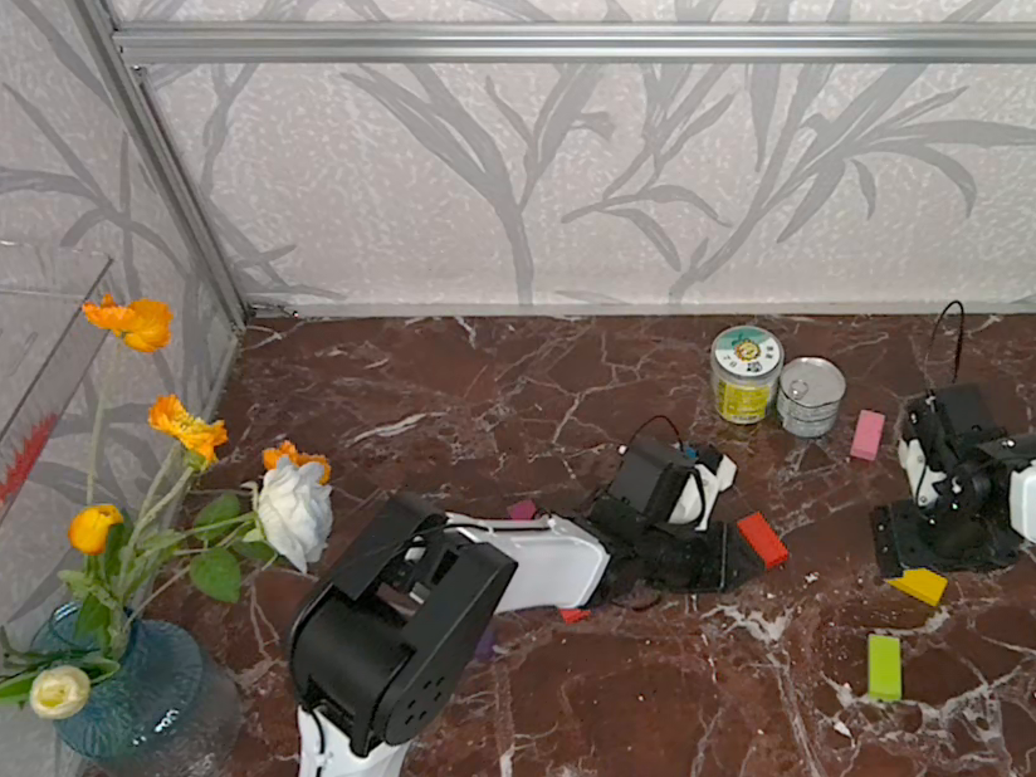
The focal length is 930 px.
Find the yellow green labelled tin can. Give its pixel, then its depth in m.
(744, 357), 1.072 m
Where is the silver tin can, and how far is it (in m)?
(811, 386), 1.077 m
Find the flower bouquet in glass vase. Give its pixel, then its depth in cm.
(133, 705), 78.9 cm
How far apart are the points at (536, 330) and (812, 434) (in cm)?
38.4
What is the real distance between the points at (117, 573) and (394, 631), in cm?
28.6
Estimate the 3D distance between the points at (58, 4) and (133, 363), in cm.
37.5
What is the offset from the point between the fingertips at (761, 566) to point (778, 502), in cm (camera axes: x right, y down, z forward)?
3.2, -5.5, 9.1
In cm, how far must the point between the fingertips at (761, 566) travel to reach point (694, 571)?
11.5
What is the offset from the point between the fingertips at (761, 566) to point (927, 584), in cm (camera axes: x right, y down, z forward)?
17.7, 2.2, 1.8
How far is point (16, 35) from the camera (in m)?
0.848
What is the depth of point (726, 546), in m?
0.864
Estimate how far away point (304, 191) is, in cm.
112.7
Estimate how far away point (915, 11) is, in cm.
96.4
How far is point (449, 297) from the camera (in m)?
1.259
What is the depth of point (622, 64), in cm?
100.3
